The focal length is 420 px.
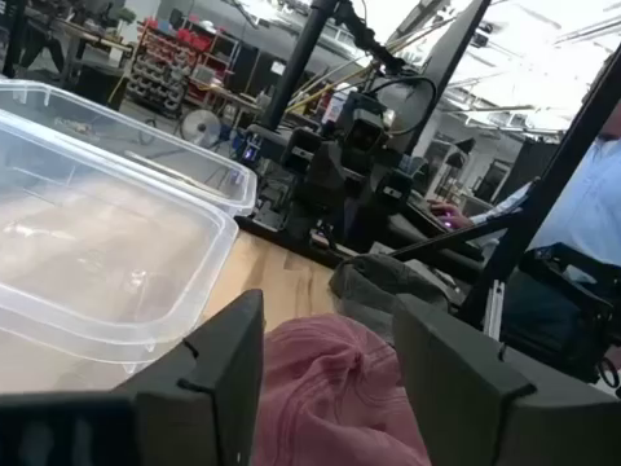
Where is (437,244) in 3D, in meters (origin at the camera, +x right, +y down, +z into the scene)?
(0.216, 0.019, 0.720)

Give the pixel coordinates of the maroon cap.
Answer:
[324,396]

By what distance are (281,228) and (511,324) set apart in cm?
43.7

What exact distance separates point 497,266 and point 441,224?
271 mm

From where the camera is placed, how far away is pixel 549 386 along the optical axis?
63 mm

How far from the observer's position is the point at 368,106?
0.637 meters

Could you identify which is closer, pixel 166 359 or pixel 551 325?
pixel 166 359

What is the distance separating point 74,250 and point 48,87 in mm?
180

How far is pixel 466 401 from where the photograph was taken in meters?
0.072

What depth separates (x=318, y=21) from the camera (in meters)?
0.973

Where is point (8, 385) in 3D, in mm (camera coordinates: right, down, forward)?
(-193, 97, 257)

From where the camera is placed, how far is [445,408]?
0.258 feet

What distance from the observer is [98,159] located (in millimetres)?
323

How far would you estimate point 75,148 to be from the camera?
32.4cm

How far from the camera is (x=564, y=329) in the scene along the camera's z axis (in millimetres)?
731

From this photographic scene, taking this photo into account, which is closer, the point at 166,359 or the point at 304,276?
the point at 166,359

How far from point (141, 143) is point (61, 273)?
16.9cm

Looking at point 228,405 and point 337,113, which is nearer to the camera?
point 228,405
